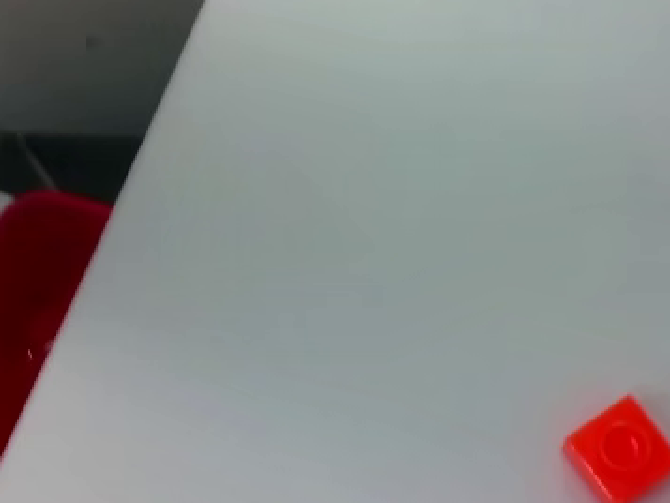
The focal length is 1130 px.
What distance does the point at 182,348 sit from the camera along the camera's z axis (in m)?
0.226

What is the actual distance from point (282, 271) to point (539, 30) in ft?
0.252

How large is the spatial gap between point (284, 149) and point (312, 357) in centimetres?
4.6

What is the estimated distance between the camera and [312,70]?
0.247 metres

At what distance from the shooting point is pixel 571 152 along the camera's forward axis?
0.233m

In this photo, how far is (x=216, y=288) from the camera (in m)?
0.231

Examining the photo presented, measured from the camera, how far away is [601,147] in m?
0.232

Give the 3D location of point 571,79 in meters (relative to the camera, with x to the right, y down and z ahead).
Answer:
(0.050, -0.037, 0.239)

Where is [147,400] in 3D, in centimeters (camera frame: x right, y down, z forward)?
(-3.6, 2.9, 22.3)

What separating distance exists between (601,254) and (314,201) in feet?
0.195

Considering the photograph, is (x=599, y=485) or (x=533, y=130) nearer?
(x=599, y=485)

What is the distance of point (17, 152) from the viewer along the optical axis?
113.5 cm

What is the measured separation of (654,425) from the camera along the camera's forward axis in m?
0.203

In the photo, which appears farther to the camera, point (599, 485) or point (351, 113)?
point (351, 113)

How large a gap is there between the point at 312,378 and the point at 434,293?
1.15 inches

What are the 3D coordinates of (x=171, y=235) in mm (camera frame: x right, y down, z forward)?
(-33, -3, 236)

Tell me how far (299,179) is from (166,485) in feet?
0.220

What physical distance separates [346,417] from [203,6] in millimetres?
101

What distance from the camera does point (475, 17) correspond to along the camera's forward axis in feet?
0.812

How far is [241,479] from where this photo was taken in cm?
21.5
